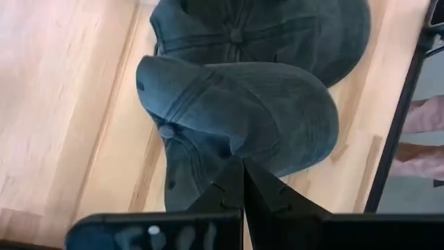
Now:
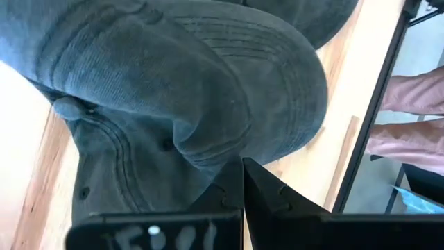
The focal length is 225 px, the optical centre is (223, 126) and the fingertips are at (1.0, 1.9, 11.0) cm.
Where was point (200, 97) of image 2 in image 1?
[246, 124]
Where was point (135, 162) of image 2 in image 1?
[204, 166]
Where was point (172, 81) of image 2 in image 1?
[229, 116]
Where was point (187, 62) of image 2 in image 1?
[237, 104]
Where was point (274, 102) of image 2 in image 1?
[296, 126]
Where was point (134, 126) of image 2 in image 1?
[203, 143]
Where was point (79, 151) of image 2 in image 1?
[167, 159]
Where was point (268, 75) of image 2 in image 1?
[291, 108]
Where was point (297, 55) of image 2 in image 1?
[312, 93]
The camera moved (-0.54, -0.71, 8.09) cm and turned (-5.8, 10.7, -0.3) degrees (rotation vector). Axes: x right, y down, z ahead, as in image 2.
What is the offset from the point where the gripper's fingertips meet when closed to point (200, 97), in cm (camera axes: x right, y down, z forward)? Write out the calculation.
Same point in image 1: (246, 124)
Lens distortion: small
Without the rotation = (246, 124) rotated by (5.8, -10.7, 0.3) degrees = (204, 101)
Parallax in x = 204 - 200 = 4 px, too small to triangulate
Estimated depth: about 11.8 cm
Right of the camera = (x - centre x) * depth / focal length = (200 - 223) * 11.8 / 225 = -1.2 cm
Down from the camera = (y - centre y) * depth / focal length = (97 - 126) * 11.8 / 225 = -1.5 cm
From the fingertips = (right, down, depth) - fingertips = (-1.2, -1.5, 11.8) - (1.0, 1.9, 11.0) = (-2.2, -3.4, 0.8) cm
Between the fingers? no
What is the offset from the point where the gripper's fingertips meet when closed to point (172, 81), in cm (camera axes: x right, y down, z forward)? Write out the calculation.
Same point in image 1: (229, 116)
Lens distortion: small
Without the rotation = (229, 116) rotated by (5.8, -10.7, 0.3) degrees = (187, 93)
Parallax in x = 187 - 172 = 15 px
Pixels from centre = 187 - 223 = -36 px
Depth = (focal length * move right - pixels from centre * move ahead) / parallax = (225 * (-0.54) - (-36) * 8.09) / 15 = (-121.5 - (-291.24)) / 15 = 169.74 / 15 = 11.3 cm
Right of the camera = (x - centre x) * depth / focal length = (172 - 223) * 11.3 / 225 = -2.6 cm
Down from the camera = (y - centre y) * depth / focal length = (81 - 126) * 11.3 / 225 = -2.3 cm
From the fingertips = (right, down, depth) - fingertips = (-2.6, -2.3, 11.3) - (1.0, 1.9, 11.0) = (-3.6, -4.2, 0.3) cm
Between the fingers? no
